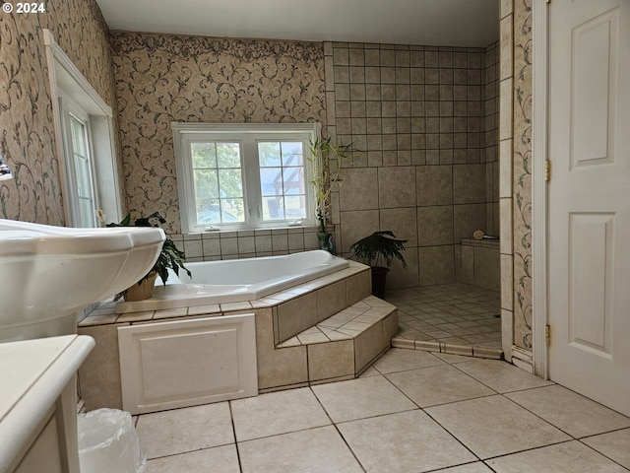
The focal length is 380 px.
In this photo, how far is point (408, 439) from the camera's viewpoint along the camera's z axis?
148cm

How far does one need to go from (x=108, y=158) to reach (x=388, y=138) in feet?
8.12

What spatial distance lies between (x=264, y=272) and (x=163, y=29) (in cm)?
218

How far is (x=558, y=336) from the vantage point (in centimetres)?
184

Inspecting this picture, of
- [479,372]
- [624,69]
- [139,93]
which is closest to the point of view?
[624,69]

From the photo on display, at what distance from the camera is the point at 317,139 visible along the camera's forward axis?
11.7 feet

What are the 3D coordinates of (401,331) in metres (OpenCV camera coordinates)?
(0.59, 0.65, 2.59)

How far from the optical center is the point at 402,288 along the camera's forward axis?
12.9ft

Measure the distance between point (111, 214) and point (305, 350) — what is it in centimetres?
188

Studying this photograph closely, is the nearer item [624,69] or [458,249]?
[624,69]

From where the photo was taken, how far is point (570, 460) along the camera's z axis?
4.38ft

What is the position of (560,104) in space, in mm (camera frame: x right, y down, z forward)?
(1121, -600, 1735)

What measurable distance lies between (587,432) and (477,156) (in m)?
3.04

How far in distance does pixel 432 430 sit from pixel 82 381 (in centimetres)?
156

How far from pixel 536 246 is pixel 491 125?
2428 millimetres

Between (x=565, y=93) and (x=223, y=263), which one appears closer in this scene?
(x=565, y=93)

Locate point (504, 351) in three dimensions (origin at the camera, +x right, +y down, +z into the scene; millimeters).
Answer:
(1080, 654, 2168)

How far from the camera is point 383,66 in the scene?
3684 millimetres

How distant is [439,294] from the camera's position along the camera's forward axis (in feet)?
11.9

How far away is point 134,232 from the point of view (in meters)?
0.94

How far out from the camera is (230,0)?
273 cm

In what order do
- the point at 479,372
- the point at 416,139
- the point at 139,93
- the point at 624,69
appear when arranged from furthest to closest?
1. the point at 416,139
2. the point at 139,93
3. the point at 479,372
4. the point at 624,69

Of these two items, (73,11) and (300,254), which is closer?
(73,11)
